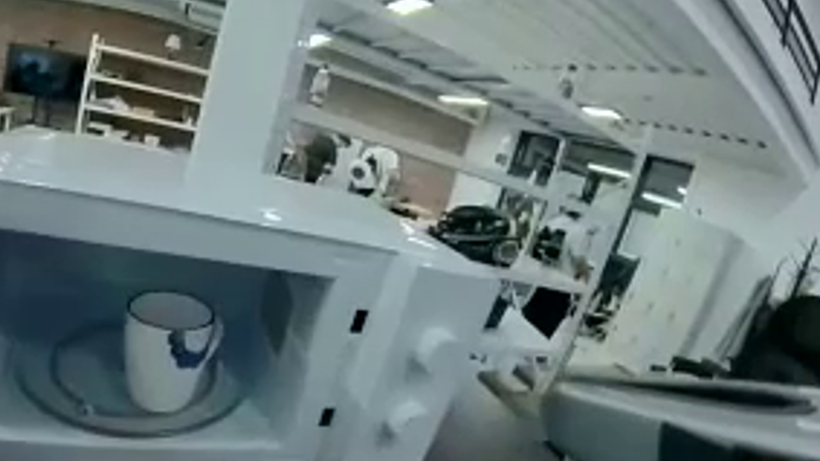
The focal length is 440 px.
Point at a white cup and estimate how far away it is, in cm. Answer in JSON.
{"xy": [172, 331], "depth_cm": 32.2}
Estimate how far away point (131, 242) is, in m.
0.26
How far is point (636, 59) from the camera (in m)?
3.13
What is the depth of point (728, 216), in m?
4.12
